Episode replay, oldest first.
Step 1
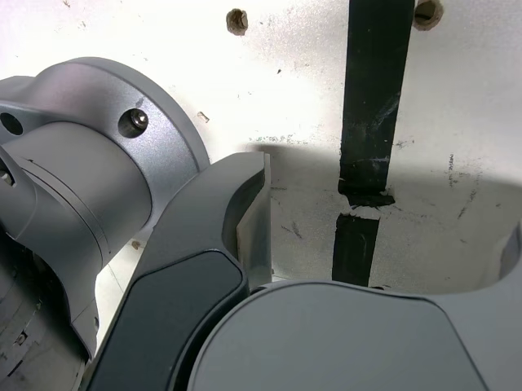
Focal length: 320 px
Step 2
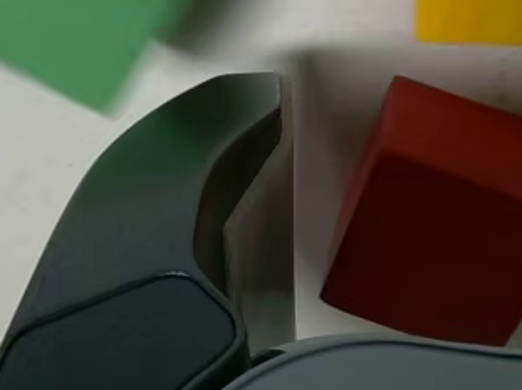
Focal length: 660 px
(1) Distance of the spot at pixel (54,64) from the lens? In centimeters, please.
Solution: 12.3 cm
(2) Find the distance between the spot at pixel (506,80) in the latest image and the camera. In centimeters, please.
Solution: 14.7 cm
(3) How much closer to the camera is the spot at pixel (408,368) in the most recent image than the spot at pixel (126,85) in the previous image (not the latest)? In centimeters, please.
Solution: 7.1 cm
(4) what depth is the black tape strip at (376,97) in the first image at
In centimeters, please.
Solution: 11.2 cm
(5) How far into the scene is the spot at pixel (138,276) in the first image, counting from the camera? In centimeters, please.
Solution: 7.2 cm
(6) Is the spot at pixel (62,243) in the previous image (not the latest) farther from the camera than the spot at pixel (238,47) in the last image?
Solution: no
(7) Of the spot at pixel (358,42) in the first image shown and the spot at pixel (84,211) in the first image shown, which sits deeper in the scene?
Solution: the spot at pixel (84,211) in the first image shown
